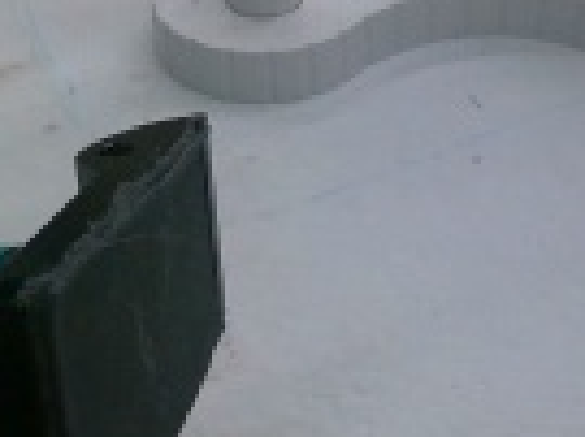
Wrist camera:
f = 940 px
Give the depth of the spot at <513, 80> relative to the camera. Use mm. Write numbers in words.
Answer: Two hundred forty-eight millimetres.
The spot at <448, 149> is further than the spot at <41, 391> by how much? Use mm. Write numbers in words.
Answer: One hundred fifty-five millimetres.
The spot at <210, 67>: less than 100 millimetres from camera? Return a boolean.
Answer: False
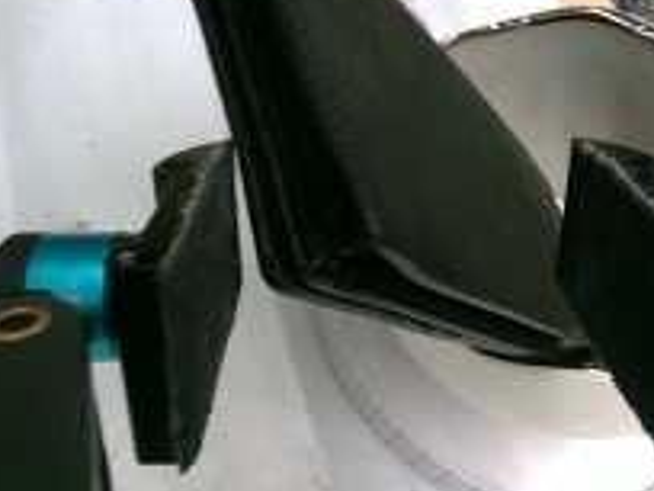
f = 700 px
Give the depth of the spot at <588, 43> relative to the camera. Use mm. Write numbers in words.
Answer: Two hundred thirty-one millimetres.
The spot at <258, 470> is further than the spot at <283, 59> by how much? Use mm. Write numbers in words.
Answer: One hundred twenty-eight millimetres.
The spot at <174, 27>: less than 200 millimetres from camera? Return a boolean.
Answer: False
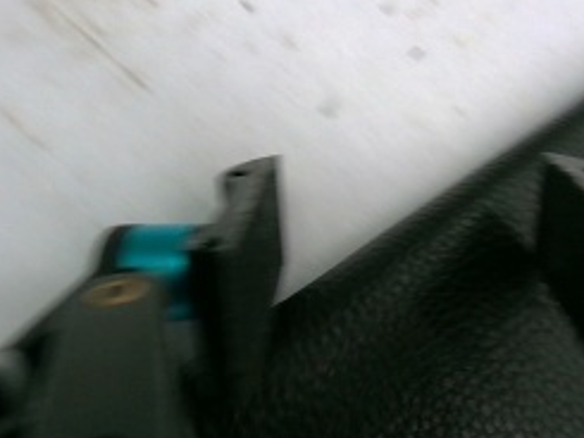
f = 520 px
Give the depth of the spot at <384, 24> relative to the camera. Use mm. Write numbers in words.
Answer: One hundred thirty-five millimetres.
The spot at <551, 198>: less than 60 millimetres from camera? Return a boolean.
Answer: False
